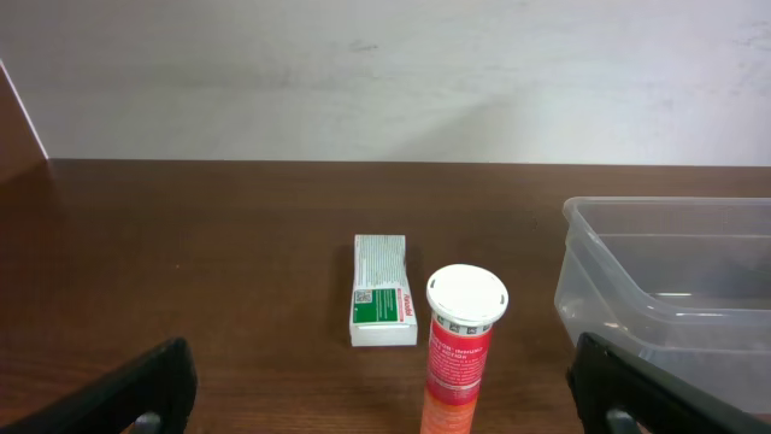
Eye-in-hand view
hmm, the white cap... left of my hand or right?
A) left B) right
B
What forward distance along the tool axis separates the fingertips from the white cap?
A) 6 cm B) 3 cm
A
